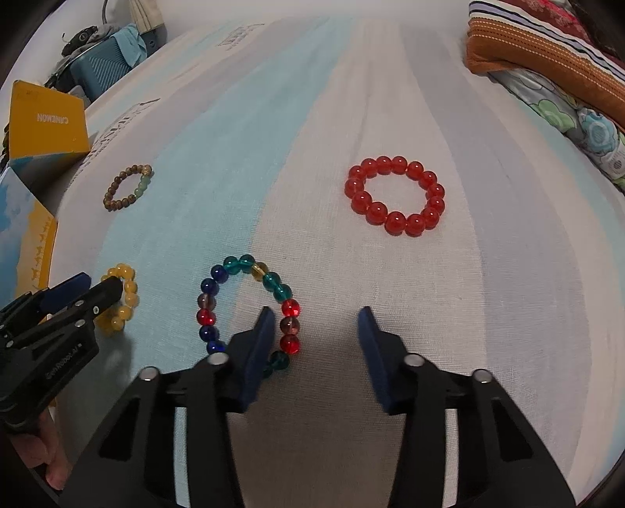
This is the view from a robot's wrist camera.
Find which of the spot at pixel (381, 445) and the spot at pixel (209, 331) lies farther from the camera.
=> the spot at pixel (209, 331)
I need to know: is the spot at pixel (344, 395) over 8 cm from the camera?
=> yes
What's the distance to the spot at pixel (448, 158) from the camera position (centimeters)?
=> 19.2 cm
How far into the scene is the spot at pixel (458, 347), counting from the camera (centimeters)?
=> 11.1 cm
